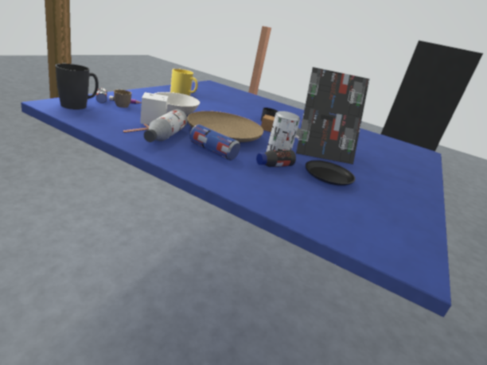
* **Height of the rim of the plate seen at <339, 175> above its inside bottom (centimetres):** 1.3
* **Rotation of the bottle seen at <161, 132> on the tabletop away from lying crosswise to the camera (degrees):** 77
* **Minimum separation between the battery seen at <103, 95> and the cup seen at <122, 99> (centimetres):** 2.2
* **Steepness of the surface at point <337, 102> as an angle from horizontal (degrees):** 65
